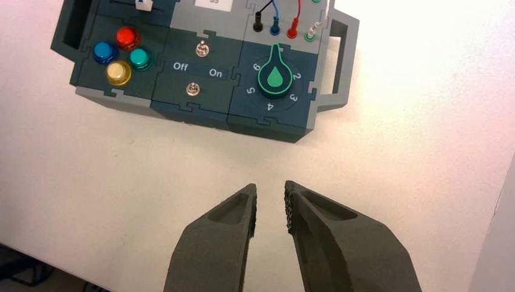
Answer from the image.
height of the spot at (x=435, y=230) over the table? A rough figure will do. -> It's 0 mm up.
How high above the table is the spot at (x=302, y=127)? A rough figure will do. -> Its height is 90 mm.
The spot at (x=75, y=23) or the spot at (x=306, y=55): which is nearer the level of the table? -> It's the spot at (x=75, y=23).
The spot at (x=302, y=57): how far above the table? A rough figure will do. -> Its height is 89 mm.
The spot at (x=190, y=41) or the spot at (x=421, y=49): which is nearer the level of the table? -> The spot at (x=421, y=49) is lower.
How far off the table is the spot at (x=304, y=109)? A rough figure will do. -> It's 91 mm up.
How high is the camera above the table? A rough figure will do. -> The camera is at 414 mm.
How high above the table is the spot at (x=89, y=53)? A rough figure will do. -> Its height is 85 mm.
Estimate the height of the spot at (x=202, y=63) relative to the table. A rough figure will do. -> Its height is 89 mm.
